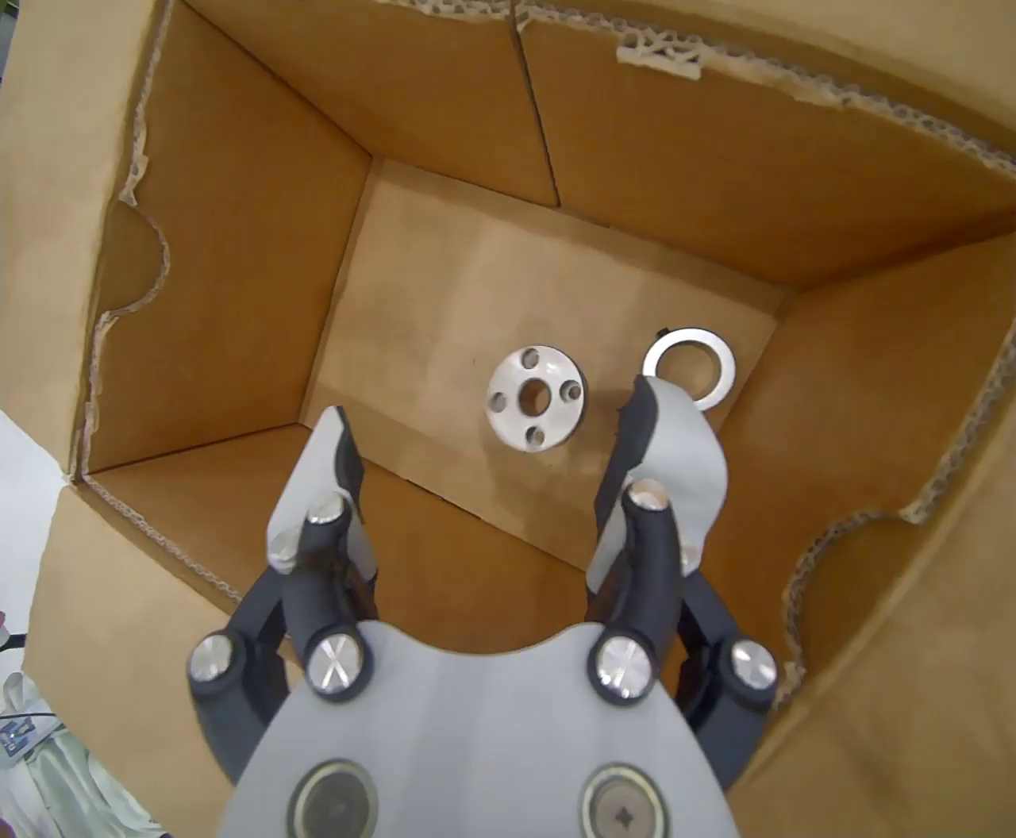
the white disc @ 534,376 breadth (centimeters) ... 6.7
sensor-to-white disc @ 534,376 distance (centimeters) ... 24.1
